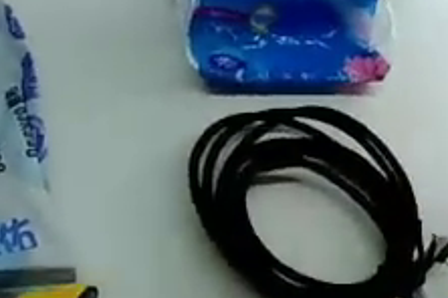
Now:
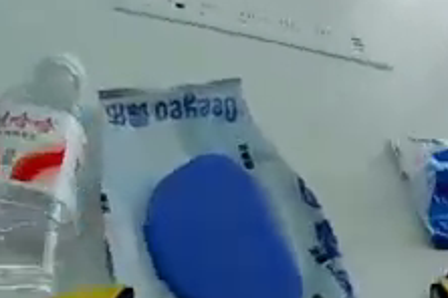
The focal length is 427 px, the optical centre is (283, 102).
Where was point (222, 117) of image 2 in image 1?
out of view
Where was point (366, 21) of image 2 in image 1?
out of view
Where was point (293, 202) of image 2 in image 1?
out of view
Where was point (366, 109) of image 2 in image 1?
out of view
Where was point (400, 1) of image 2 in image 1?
out of view
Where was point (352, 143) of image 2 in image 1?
out of view
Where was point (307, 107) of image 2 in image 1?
out of view
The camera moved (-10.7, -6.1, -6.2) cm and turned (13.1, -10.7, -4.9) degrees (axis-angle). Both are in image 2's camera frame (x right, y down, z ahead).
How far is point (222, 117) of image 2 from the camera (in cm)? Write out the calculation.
Match in image 1: out of view, so can't triangulate
Depth ≈ 28.3 cm
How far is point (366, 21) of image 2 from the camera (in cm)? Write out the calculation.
Match in image 1: out of view, so can't triangulate
Depth ≈ 52.4 cm
